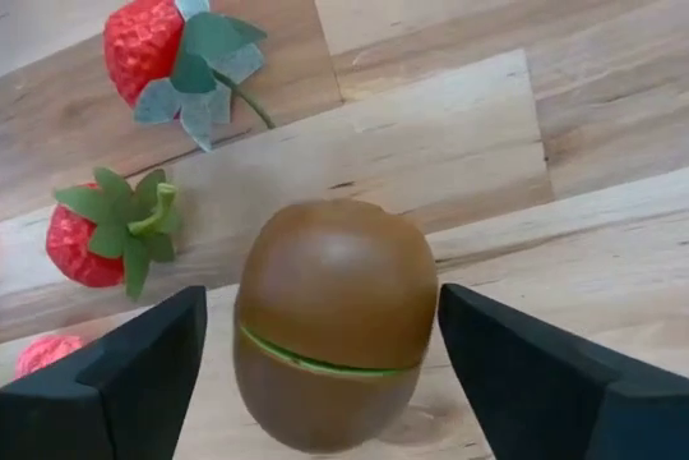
If the brown kiwi toy seen at column 336, row 302 and the red strawberry seen at column 143, row 27 got mixed up and traded places, where would the brown kiwi toy seen at column 336, row 302 sit relative to the red strawberry seen at column 143, row 27 afterward, left or right?
Left

If this photo were mirrored horizontally, on which side of the red strawberry seen at column 143, row 27 would the gripper appear, right or left?
Left

